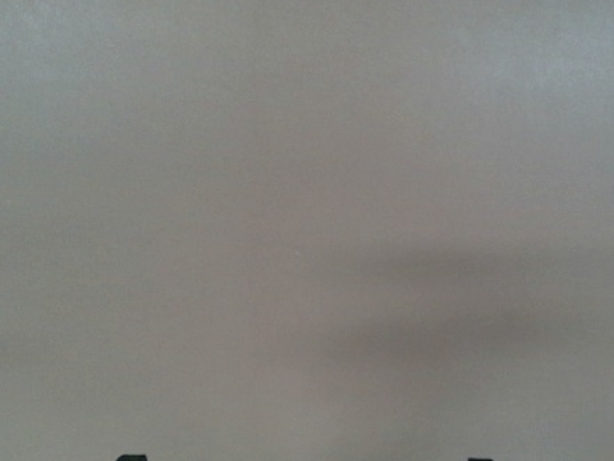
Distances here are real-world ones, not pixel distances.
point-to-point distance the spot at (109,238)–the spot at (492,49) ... 428 mm
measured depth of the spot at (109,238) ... 546 mm
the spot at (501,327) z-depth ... 614 mm
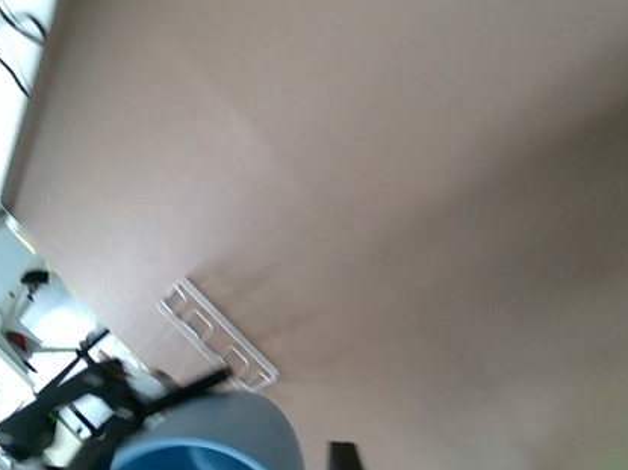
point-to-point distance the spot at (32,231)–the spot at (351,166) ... 841 mm
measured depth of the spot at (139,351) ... 1240 mm
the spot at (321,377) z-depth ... 902 mm
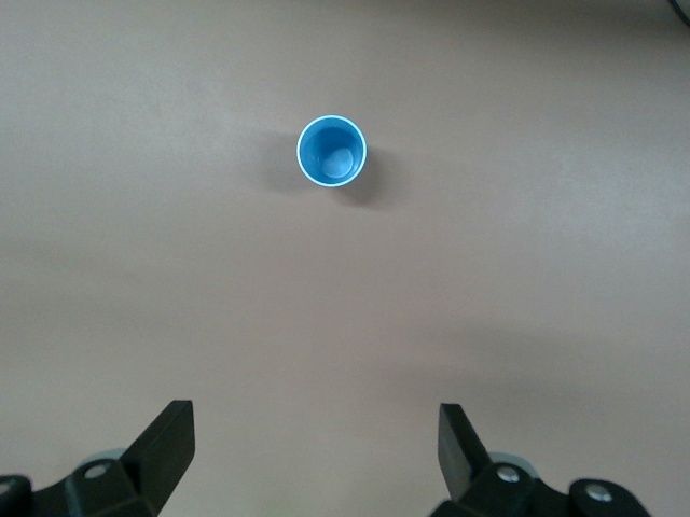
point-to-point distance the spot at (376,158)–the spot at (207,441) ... 487 mm
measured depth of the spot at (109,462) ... 113 mm
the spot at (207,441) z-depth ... 628 mm
